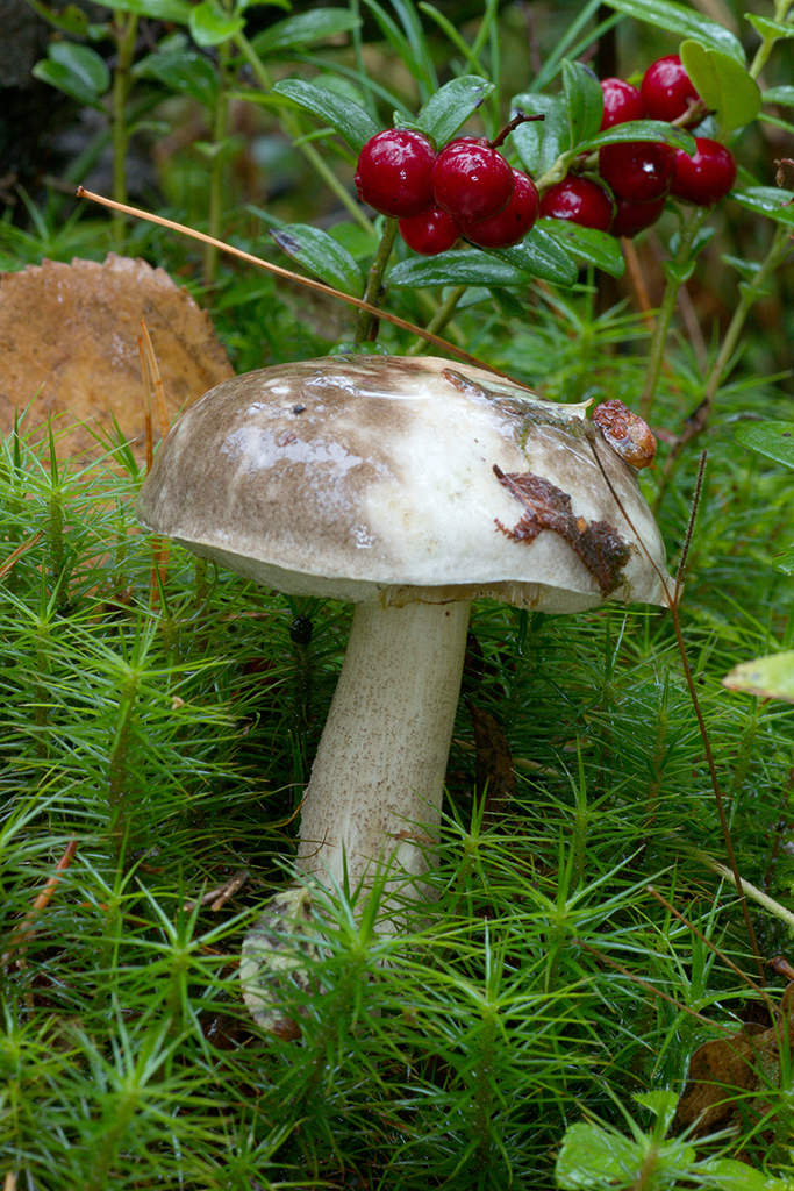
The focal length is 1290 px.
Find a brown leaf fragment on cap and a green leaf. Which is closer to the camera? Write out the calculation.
Brown leaf fragment on cap: at (565, 525), depth: about 11.4 cm
Green leaf: at (456, 270), depth: about 14.4 cm
Depths: 11.4 < 14.4
Closer: brown leaf fragment on cap
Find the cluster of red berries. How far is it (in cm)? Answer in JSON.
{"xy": [513, 197], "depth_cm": 13.1}
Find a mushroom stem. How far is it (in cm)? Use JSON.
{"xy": [386, 747], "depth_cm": 13.1}
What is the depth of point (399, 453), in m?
0.112
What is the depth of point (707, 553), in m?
0.190
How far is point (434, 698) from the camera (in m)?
0.132
